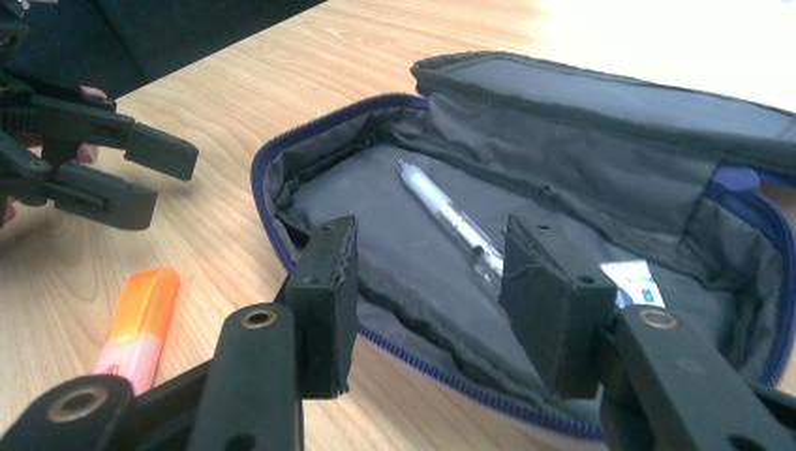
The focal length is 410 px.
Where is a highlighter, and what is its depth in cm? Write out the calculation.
Pixel: (141, 314)
Endpoints: (113, 317), (163, 334)
Size in pixels = sqrt((163 - 113)^2 + (334 - 317)^2) = 53 px
Physical size: about 2.5 cm
Depth = focal length * physical size / size in pixels = 410 * 2.5 / 53 = 19.3 cm
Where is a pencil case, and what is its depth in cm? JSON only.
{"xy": [631, 160], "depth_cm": 18.1}
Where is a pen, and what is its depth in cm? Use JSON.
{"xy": [451, 217], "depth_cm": 19.9}
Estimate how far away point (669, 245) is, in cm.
17.4
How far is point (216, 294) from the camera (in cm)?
20.8
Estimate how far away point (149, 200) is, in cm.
20.0
